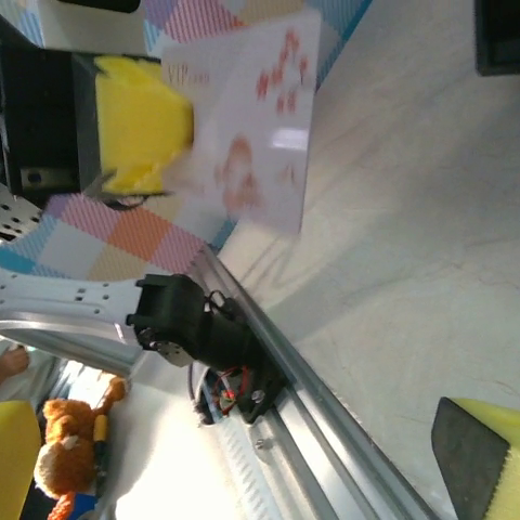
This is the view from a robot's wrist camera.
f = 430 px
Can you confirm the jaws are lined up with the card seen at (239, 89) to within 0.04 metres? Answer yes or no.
No
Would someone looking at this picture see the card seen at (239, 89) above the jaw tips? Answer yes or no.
Yes
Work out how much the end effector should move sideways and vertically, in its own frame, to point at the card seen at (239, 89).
Right: 0.001 metres, up: 0.063 metres
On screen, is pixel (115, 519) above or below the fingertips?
Below
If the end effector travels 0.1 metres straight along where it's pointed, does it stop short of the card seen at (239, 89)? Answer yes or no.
No
